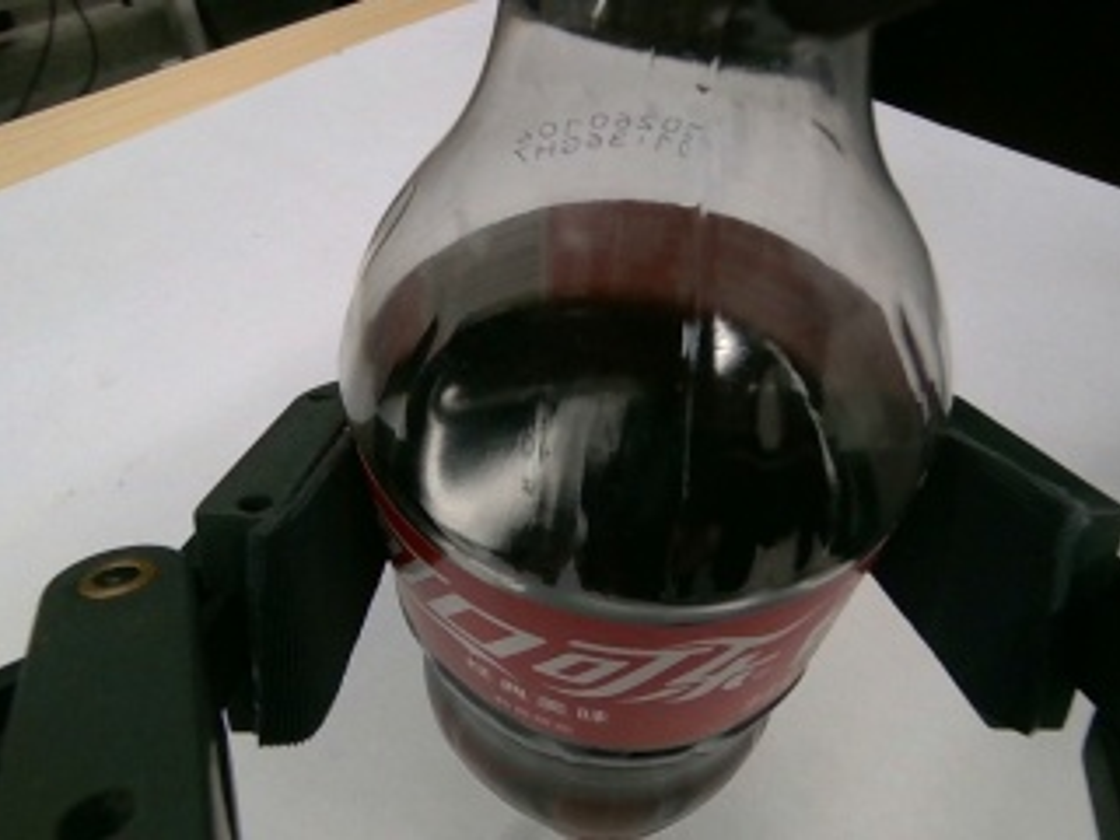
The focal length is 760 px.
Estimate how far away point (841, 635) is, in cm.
22.4
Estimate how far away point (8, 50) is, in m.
1.48
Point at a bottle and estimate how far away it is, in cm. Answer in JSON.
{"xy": [645, 379], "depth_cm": 7.0}
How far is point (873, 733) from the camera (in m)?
0.21
